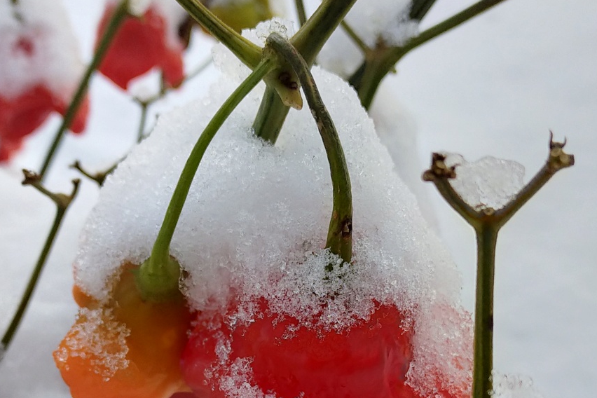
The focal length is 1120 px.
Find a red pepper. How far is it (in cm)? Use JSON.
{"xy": [313, 378], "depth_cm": 22.0}
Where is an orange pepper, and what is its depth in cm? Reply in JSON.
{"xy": [125, 352], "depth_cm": 23.4}
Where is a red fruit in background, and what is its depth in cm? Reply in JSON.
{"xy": [10, 119], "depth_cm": 38.7}
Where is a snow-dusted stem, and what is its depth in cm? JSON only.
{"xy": [485, 253], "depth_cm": 18.7}
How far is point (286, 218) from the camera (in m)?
0.231
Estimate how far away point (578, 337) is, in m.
0.485
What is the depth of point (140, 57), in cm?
39.9
